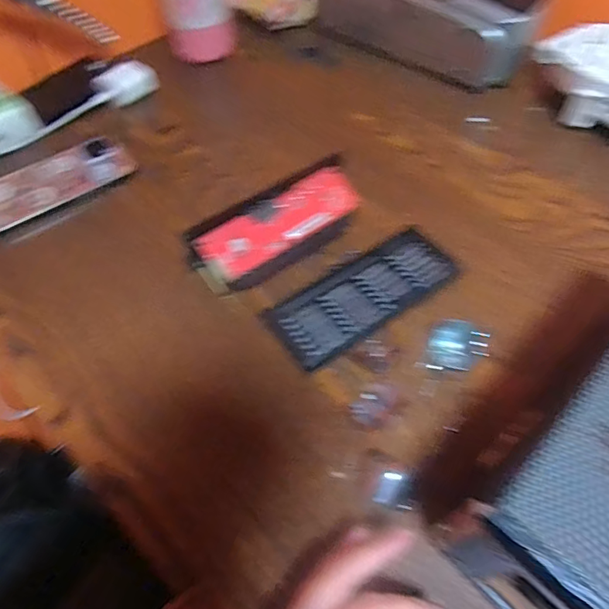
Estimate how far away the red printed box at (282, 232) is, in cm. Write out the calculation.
Endpoints: (194, 269), (354, 186)
Real size ≈ 14.6 cm
Size in pixels = √((354 − 194)² + (269 − 186)²) = 180 px
Focal length ≈ 470 px
Depth = focal length × real size / size in pixels = 470 × 14.6 / 180 = 38.1 cm
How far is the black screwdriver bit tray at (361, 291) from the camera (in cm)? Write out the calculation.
Endpoints: (283, 345), (442, 249)
Real size ≈ 14.6 cm
Size in pixels = √((442 − 283)² + (345 − 249)²) = 186 px
Depth = focal length × real size / size in pixels = 470 × 14.6 / 186 = 36.9 cm
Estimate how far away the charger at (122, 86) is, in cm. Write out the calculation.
Endpoints: (103, 93), (151, 67)
Real size ≈ 6.2 cm
Size in pixels = √((151 − 103)² + (93 − 67)²) = 55 px
Depth = focal length × real size / size in pixels = 470 × 6.2 / 55 = 53.0 cm
